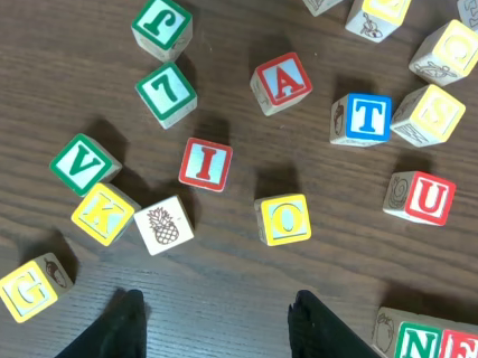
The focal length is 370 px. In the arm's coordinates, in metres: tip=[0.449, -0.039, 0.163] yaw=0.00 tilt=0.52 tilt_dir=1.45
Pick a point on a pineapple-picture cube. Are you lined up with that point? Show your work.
Pineapple-picture cube: pixel (161, 219)
Going straight down, the gripper lands at: (197, 242)
Error right in the picture: about -0.024 m
Error up in the picture: about 0.017 m
Picture right, in the arm's axes = (cos(yaw), sin(yaw)) = (cos(0.00), sin(0.00)) = (1.000, 0.000)
Picture up, in the arm's axes = (-sin(yaw), cos(yaw)) = (0.000, 1.000)
Move = error right * picture right + error up * picture up = -0.024 * (1.000, 0.000) + 0.017 * (0.000, 1.000) = (-0.024, 0.017) m
Target = tip + move = (0.449, -0.039) + (-0.024, 0.017) = (0.425, -0.022) m
Length of the move = sqrt((-0.024)^2 + 0.017^2) = 0.029 m
Lined up (within 0.02 m)? 0.029 >= 0.02, so no
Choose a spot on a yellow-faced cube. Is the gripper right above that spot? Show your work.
Yellow-faced cube: pixel (281, 210)
Going straight down, the gripper lands at: (197, 242)
Error right in the picture: about 0.053 m
Error up in the picture: about 0.024 m
Picture right, in the arm's axes = (cos(yaw), sin(yaw)) = (cos(0.00), sin(0.00)) = (1.000, 0.000)
Picture up, in the arm's axes = (-sin(yaw), cos(yaw)) = (0.000, 1.000)
Move = error right * picture right + error up * picture up = 0.053 * (1.000, 0.000) + 0.024 * (0.000, 1.000) = (0.053, 0.024) m
Target = tip + move = (0.449, -0.039) + (0.053, 0.024) = (0.502, -0.015) m
Length of the move = sqrt(0.053^2 + 0.024^2) = 0.058 m
Lined up (within 0.02 m)? 0.058 >= 0.02, so no
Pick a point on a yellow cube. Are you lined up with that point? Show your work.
Yellow cube: pixel (430, 111)
Going straight down, the gripper lands at: (197, 242)
Error right in the picture: about 0.154 m
Error up in the picture: about 0.092 m
Picture right, in the arm's axes = (cos(yaw), sin(yaw)) = (cos(0.00), sin(0.00)) = (1.000, 0.000)
Picture up, in the arm's axes = (-sin(yaw), cos(yaw)) = (0.000, 1.000)
Move = error right * picture right + error up * picture up = 0.154 * (1.000, 0.000) + 0.092 * (0.000, 1.000) = (0.154, 0.092) m
Target = tip + move = (0.449, -0.039) + (0.154, 0.092) = (0.603, 0.053) m
Length of the move = sqrt(0.154^2 + 0.092^2) = 0.179 m
Lined up (within 0.02 m)? 0.179 >= 0.02, so no
